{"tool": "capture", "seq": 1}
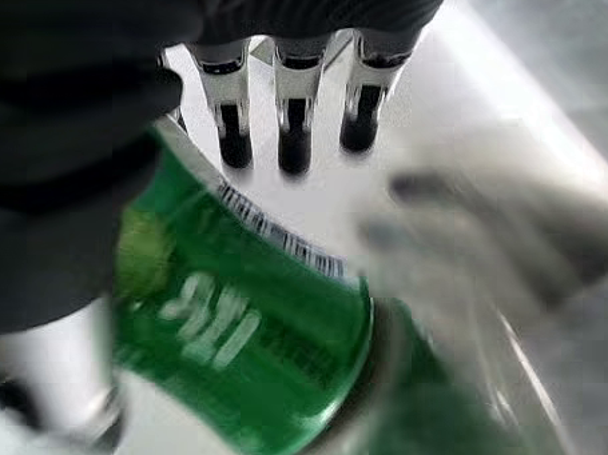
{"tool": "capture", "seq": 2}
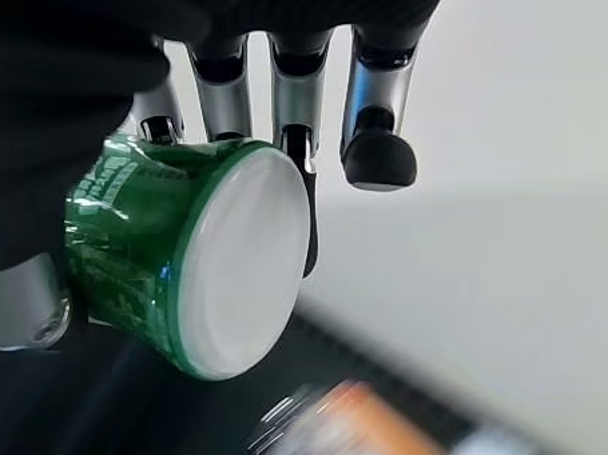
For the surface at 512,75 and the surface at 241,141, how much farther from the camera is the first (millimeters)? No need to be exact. around 376 mm
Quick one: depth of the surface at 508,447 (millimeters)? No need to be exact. around 216 mm
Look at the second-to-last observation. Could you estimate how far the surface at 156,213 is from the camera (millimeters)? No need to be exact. around 91 mm
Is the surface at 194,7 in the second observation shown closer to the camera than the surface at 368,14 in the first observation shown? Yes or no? yes
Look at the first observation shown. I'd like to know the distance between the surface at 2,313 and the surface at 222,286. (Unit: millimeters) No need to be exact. around 43 mm
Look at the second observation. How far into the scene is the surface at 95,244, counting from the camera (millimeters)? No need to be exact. around 86 mm
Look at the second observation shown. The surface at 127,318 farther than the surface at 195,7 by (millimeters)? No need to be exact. around 22 mm
